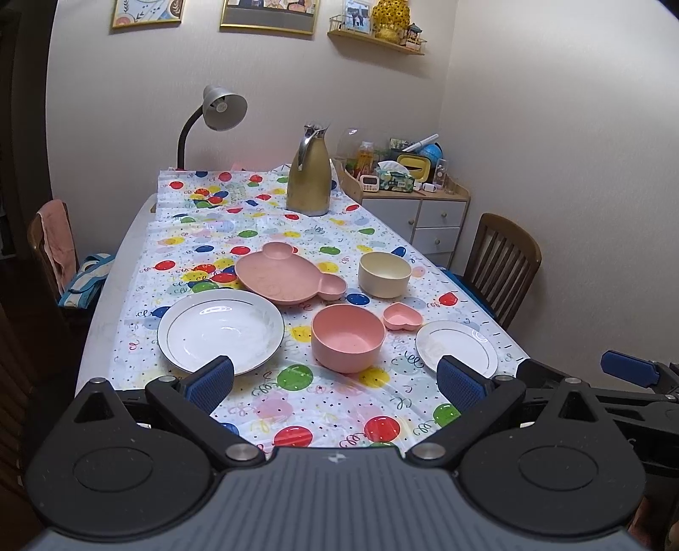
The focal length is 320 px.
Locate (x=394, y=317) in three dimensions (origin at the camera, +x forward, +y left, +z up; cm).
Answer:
(58.5, -10.8, -6.5)

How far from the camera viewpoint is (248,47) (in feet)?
3.158

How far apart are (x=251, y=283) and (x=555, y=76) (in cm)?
129.7

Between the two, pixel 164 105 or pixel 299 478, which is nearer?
pixel 299 478

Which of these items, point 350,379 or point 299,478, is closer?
point 299,478

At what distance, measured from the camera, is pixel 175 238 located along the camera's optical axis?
747 mm

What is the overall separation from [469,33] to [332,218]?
1246 mm

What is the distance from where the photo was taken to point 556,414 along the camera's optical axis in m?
0.064

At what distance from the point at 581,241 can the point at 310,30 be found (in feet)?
4.371

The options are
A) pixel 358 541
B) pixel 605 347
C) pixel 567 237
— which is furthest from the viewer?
pixel 567 237

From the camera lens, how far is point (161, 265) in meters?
0.637

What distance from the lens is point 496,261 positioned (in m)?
1.261

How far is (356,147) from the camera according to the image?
1222mm

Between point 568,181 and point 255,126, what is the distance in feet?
4.064

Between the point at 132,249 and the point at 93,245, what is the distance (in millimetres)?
685

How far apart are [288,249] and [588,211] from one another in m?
1.023

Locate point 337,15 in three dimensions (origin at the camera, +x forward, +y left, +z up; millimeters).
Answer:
(962, -7, 1100)

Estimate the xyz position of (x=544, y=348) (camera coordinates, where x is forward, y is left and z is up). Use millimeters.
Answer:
(1079, -855, -269)

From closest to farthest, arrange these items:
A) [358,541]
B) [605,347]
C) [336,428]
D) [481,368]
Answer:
[358,541]
[336,428]
[481,368]
[605,347]

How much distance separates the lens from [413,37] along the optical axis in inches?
42.54

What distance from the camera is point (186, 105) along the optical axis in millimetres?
997

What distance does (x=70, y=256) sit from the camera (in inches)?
36.18

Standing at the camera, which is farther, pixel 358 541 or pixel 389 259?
pixel 389 259
